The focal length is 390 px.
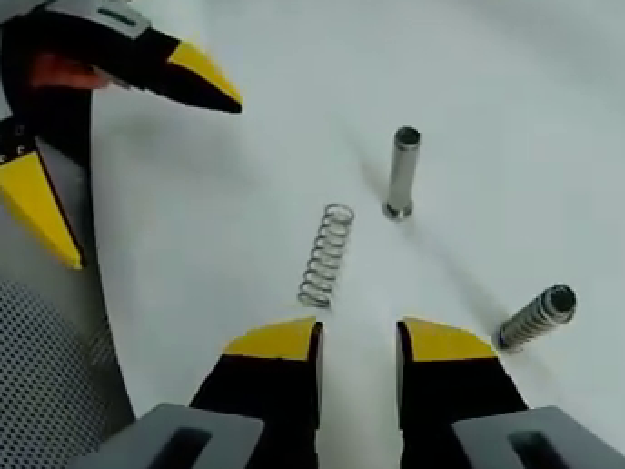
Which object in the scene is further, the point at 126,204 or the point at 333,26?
the point at 333,26

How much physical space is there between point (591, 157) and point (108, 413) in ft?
1.073

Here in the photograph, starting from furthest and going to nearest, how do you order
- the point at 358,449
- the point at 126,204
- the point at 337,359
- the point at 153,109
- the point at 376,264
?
the point at 153,109 > the point at 126,204 > the point at 376,264 > the point at 337,359 > the point at 358,449

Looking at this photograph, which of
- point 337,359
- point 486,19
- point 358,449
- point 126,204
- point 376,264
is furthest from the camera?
point 486,19

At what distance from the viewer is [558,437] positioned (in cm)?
5.0

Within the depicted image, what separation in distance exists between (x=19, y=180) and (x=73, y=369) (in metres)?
0.106

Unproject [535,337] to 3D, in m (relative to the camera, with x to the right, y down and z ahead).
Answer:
(0.088, 0.047, 0.136)

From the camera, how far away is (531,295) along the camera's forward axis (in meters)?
0.172

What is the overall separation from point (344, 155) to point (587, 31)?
1.011ft

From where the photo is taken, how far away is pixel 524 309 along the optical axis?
13.9cm

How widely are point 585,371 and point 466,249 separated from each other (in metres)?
0.093

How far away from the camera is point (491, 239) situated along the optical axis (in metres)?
0.190

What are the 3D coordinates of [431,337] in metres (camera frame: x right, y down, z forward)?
(0.031, 0.029, 0.098)

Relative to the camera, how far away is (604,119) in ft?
0.729

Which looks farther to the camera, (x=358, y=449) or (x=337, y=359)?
(x=337, y=359)

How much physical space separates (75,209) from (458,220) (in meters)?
0.238

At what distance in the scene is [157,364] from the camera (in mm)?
174

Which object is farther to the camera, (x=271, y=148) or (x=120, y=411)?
(x=271, y=148)

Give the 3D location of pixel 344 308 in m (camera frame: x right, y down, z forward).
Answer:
(0.015, 0.035, 0.182)

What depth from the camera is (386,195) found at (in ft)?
0.692

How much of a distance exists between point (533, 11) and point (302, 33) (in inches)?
9.64

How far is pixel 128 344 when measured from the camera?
0.180 m

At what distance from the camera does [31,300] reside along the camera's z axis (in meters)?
0.173
